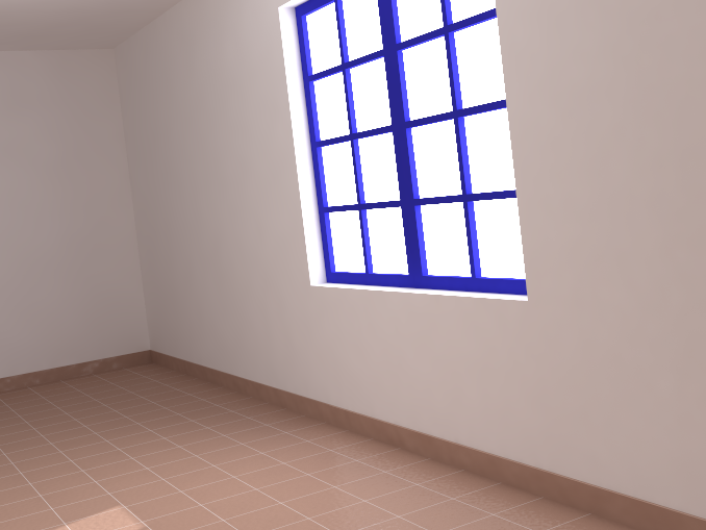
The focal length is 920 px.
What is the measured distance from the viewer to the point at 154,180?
6.78 metres

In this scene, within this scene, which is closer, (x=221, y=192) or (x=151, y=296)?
(x=221, y=192)

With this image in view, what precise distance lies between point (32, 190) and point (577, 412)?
5.09 metres

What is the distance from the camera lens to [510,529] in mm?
3081

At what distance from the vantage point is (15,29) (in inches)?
242

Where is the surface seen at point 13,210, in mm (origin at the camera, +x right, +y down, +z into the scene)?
(-2525, -405, 6905)

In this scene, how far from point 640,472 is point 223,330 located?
11.5 ft

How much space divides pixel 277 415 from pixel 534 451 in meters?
2.03

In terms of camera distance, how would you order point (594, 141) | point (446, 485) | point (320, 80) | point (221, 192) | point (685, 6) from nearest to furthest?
point (685, 6) → point (594, 141) → point (446, 485) → point (320, 80) → point (221, 192)

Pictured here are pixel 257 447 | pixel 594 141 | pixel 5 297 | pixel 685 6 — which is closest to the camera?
pixel 685 6

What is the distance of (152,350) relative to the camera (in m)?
7.38

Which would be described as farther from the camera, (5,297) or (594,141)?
(5,297)

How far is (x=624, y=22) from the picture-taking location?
2.70 meters

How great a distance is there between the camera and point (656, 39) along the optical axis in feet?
8.53

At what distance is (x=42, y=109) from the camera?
6.99 m

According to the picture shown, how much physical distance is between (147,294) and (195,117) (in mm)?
1940

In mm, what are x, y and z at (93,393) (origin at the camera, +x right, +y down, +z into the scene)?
(-1773, 871, 6401)

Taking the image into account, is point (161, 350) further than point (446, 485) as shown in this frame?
Yes

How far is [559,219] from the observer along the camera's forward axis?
3.07m

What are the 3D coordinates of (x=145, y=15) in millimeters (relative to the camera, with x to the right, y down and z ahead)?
(-1391, -1674, 6138)

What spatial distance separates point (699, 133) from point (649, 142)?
0.18 meters

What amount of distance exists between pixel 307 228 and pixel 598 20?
2.28 m

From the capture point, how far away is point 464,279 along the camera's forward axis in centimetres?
375
